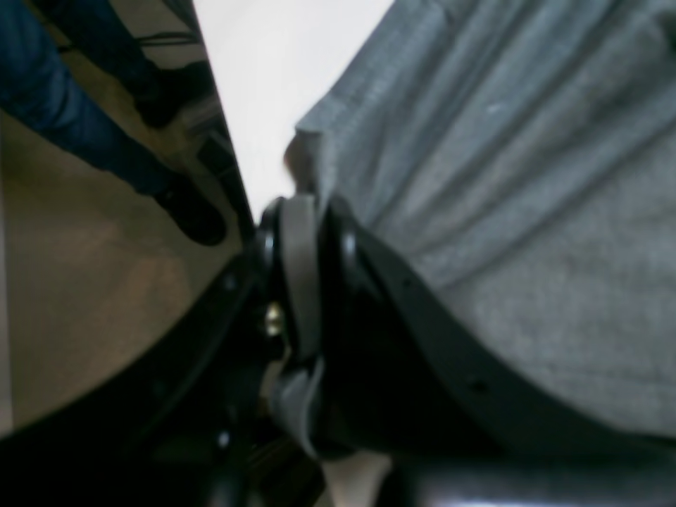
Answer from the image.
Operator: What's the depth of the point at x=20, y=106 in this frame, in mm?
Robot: approx. 544 millimetres
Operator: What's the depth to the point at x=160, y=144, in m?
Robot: approx. 1.005 metres
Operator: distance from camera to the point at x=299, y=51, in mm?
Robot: approx. 163 millimetres
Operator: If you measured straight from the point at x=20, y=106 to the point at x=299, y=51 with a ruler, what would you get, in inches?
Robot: approx. 23.8 inches
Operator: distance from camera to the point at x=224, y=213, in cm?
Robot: approx. 95.8 centimetres
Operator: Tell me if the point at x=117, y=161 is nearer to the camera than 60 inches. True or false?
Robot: true
